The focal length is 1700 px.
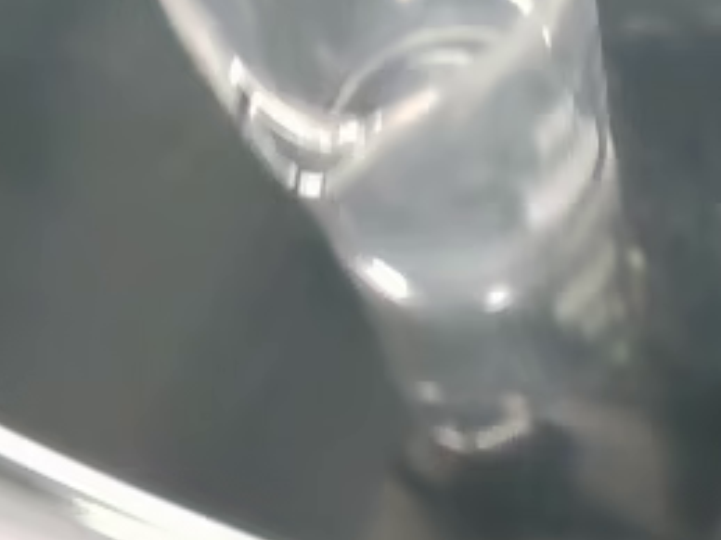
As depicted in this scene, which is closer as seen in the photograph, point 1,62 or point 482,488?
point 482,488

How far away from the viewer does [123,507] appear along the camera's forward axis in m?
0.265

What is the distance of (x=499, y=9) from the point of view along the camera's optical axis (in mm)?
280

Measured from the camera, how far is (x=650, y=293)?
263mm

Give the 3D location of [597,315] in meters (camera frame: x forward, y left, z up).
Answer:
(0.264, -0.037, -0.007)

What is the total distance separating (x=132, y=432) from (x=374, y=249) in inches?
1.89

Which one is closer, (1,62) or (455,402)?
(455,402)

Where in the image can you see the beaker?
(405, 82)

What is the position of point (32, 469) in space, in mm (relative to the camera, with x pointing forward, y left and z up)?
(270, 51, -31)

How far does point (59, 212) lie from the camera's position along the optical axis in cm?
28.4

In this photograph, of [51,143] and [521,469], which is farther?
[51,143]

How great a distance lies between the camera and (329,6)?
11.22 inches

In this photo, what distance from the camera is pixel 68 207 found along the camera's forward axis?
0.285 meters

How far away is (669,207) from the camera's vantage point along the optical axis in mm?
267

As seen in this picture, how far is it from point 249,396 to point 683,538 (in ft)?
0.233

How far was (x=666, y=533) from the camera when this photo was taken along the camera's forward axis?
25.1cm

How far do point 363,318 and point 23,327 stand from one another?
2.16 inches

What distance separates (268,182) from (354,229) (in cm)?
2.4
